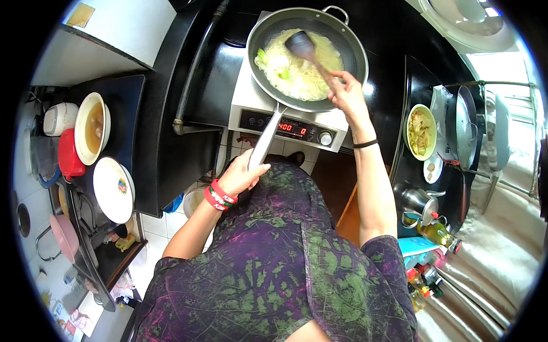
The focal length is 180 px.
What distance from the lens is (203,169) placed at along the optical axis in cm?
113.8

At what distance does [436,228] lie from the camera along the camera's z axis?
1.870 ft

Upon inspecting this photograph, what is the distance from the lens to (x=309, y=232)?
0.768 ft

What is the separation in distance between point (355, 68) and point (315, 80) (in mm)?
135

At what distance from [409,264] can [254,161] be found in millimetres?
706

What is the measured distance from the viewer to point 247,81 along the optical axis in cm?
42.6

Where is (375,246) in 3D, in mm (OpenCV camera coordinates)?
(169, 127, 272)

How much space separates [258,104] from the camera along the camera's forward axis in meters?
0.451

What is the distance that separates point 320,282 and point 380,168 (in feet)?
0.763

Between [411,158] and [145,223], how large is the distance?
208.9cm

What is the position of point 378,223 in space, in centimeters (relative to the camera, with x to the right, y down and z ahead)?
(18.5, 9.1, 29.7)

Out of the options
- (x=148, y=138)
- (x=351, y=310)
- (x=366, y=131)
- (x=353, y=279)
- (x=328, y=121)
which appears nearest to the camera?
(x=351, y=310)

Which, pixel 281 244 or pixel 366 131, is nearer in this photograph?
pixel 281 244

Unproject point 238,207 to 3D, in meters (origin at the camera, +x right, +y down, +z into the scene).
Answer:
(-0.105, 0.073, 0.398)

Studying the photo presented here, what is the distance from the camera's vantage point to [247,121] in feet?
1.565

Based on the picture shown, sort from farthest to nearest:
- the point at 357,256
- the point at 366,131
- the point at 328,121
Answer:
1. the point at 328,121
2. the point at 366,131
3. the point at 357,256

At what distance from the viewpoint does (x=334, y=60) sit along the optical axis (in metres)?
0.435

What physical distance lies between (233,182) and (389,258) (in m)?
0.310

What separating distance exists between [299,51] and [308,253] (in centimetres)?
45.0

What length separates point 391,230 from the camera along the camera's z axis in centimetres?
28.8

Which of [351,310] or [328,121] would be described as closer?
[351,310]

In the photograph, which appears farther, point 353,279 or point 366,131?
point 366,131

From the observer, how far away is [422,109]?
0.445m
